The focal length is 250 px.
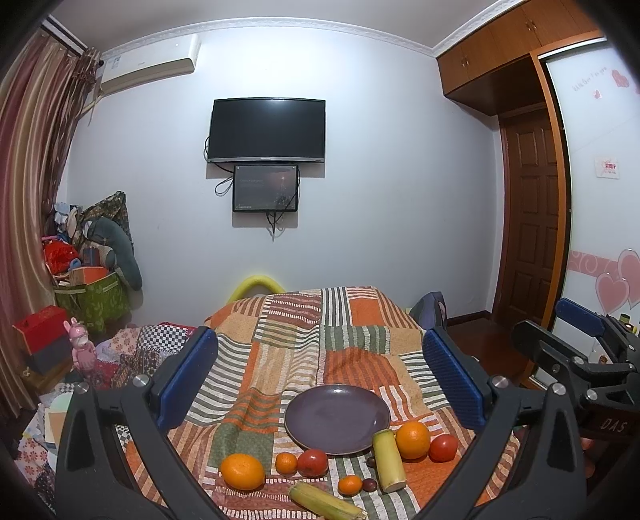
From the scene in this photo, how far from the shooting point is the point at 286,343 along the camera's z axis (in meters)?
0.669

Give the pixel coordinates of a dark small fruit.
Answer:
[370,485]

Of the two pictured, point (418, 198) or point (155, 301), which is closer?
point (155, 301)

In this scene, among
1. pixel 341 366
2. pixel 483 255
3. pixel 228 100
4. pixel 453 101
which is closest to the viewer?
pixel 341 366

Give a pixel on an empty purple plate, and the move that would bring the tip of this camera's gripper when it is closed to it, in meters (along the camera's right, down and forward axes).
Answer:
[337,418], offset (0.031, 0.270, 0.264)

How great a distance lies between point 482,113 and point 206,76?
239.6 cm

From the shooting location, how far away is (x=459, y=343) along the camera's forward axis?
66.60 inches

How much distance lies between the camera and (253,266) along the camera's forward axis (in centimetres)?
154.2

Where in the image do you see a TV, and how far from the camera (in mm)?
(267, 130), 1341 mm

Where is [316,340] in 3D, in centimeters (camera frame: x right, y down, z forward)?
(-1.3, 23.2, 66.8)

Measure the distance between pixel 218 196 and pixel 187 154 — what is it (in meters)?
0.374

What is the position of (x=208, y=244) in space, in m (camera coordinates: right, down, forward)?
(-0.720, -0.085, 1.459)

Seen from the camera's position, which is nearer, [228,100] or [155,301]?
[228,100]

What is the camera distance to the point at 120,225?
1.232 meters

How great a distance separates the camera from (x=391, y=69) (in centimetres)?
146.4

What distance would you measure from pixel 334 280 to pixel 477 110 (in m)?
2.076

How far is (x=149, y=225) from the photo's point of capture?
1.347m

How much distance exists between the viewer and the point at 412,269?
1776 millimetres

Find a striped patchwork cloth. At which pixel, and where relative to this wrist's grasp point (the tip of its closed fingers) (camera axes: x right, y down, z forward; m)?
(296, 352), offset (-0.067, 0.224, 0.506)

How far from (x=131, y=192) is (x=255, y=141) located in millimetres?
940

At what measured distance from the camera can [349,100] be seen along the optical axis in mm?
1462

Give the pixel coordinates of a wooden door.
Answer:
[532,224]
